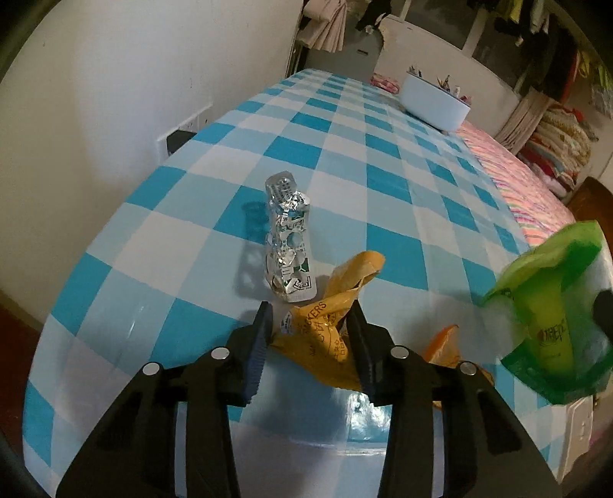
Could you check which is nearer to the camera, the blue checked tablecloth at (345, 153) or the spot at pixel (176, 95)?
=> the blue checked tablecloth at (345, 153)
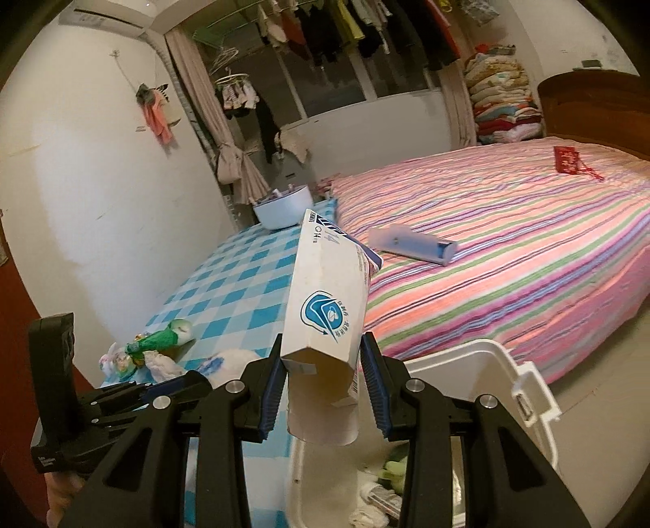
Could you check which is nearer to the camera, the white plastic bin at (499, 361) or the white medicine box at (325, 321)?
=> the white medicine box
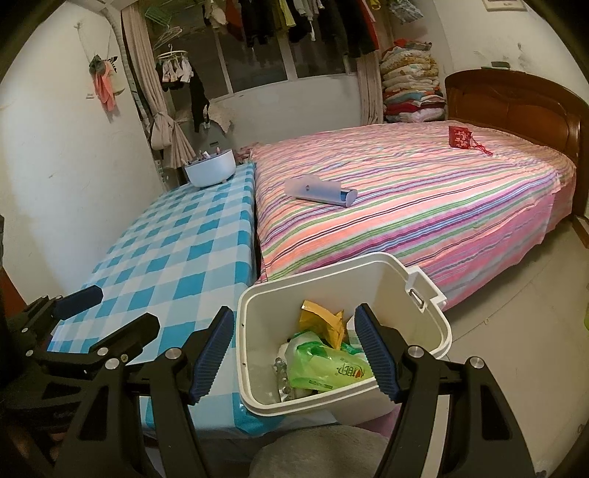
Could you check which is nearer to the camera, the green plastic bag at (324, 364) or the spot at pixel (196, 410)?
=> the spot at pixel (196, 410)
